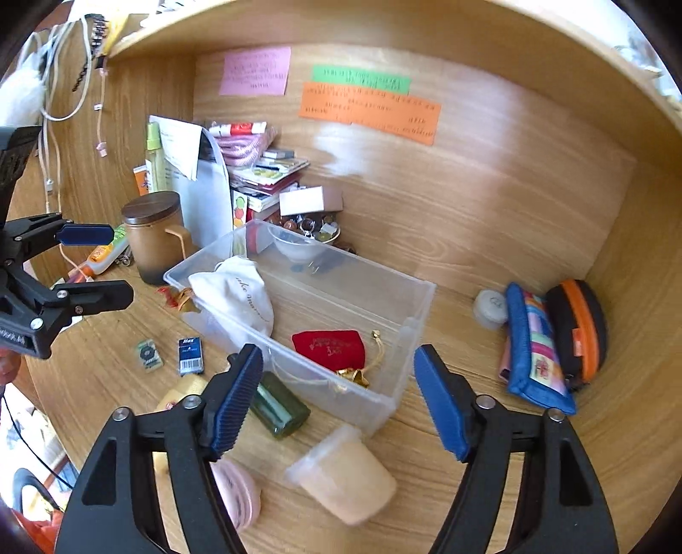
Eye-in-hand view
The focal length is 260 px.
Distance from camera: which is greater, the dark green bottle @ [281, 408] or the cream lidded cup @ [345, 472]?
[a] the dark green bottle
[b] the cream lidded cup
[a]
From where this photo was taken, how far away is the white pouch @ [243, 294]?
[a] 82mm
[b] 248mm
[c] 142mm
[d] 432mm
[b]
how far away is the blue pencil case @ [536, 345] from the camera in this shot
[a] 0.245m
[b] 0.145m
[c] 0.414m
[a]
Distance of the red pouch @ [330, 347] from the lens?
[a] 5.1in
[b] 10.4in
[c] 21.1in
[b]
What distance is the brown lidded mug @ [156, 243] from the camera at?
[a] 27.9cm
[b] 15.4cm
[a]
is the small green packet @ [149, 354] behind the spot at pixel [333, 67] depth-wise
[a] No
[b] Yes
[a]
